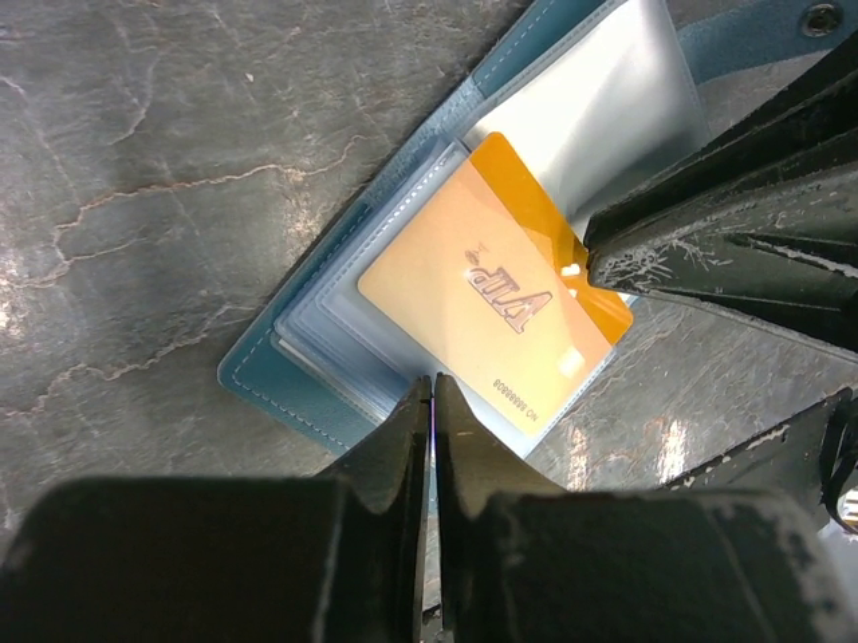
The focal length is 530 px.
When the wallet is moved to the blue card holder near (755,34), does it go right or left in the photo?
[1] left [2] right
[2]
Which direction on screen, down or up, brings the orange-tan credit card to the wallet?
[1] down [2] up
[2]
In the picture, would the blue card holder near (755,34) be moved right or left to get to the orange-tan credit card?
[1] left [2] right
[1]
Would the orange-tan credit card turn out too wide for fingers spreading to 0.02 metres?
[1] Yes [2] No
[1]
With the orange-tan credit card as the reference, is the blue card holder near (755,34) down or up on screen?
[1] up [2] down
[1]
